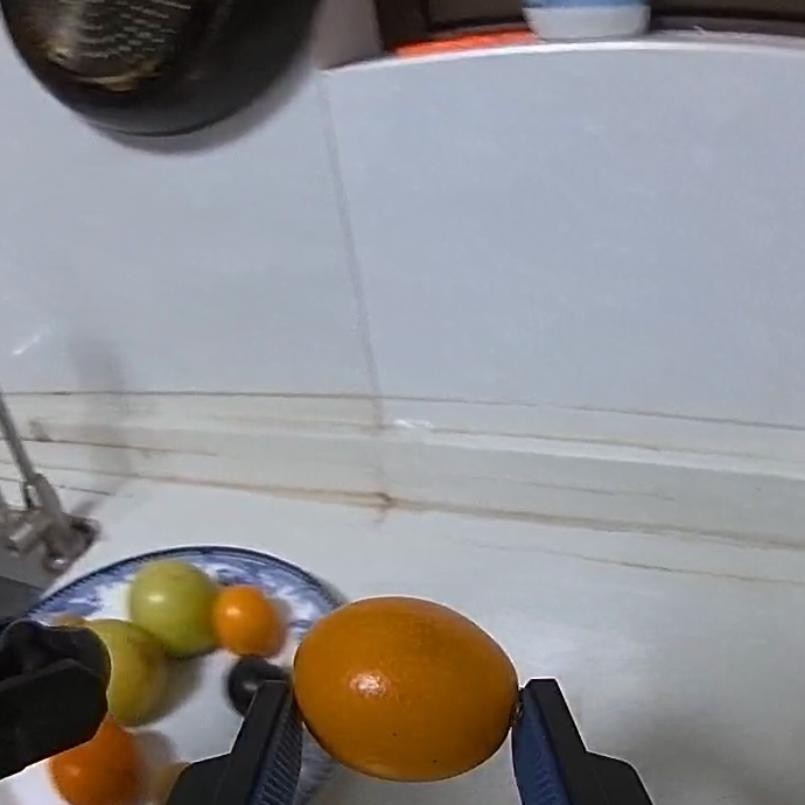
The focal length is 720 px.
- In this picture, how far from the camera is the orange at <406, 702>? Round it.
- The distance between the lens and the orange at <406, 702> is 0.10 metres.
- I need the width of the orange at <406, 702>. Round it.
- The orange at <406, 702> measures 0.04 metres across.
